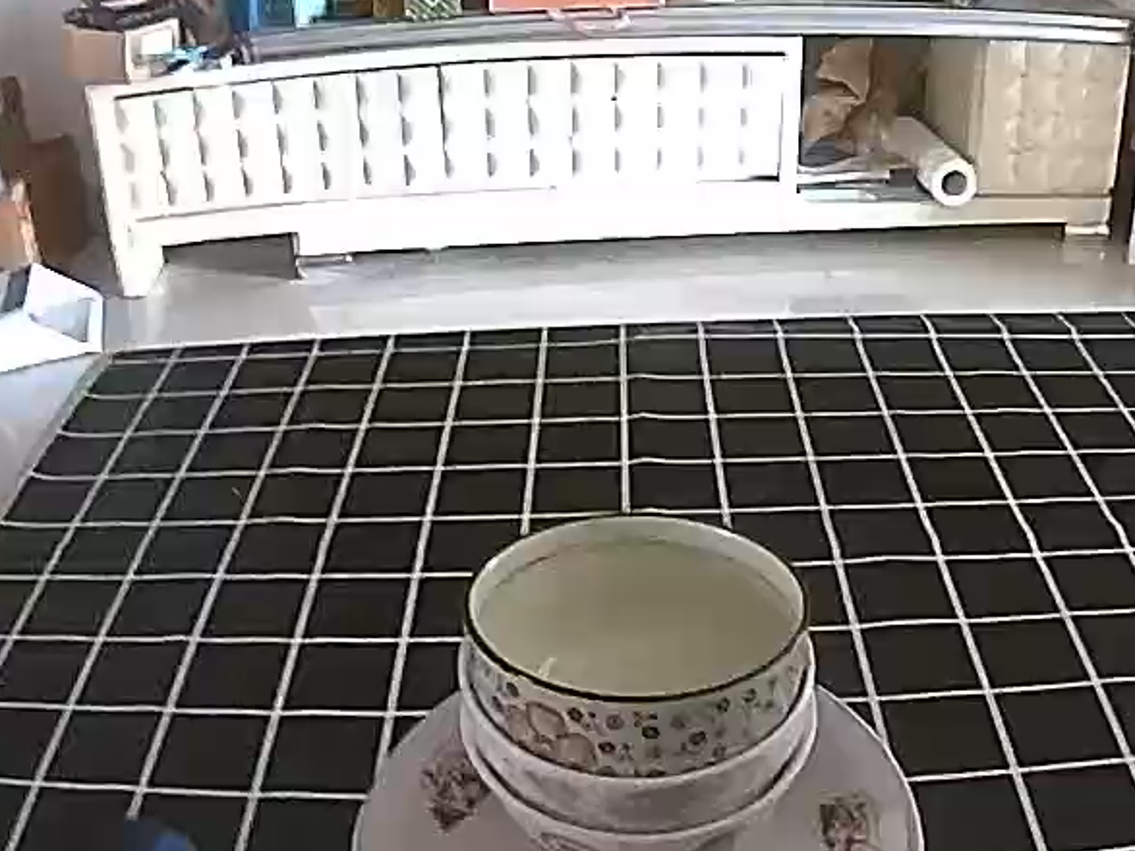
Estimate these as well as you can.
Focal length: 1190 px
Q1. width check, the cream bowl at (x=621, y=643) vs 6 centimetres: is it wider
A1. Yes.

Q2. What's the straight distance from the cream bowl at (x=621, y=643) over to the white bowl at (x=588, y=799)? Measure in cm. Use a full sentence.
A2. The white bowl at (x=588, y=799) lies at a distance from the cream bowl at (x=621, y=643) of about 4.8 centimetres.

